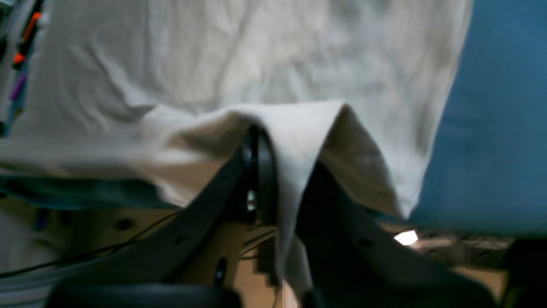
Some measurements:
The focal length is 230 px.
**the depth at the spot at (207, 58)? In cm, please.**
The estimated depth of the spot at (207, 58) from the camera is 24.4 cm.

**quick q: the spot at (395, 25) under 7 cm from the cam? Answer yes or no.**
no

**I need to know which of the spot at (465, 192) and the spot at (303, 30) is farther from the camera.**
Between the spot at (465, 192) and the spot at (303, 30), the more distant from the lens is the spot at (303, 30).

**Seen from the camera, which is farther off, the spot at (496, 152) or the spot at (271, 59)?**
Checking the spot at (496, 152) against the spot at (271, 59), the farther from the camera turns out to be the spot at (271, 59).

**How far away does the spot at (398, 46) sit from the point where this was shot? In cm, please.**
The z-distance from the camera to the spot at (398, 46) is 17.0 cm.

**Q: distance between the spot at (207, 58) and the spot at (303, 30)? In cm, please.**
The estimated distance from the spot at (303, 30) to the spot at (207, 58) is 10.4 cm.

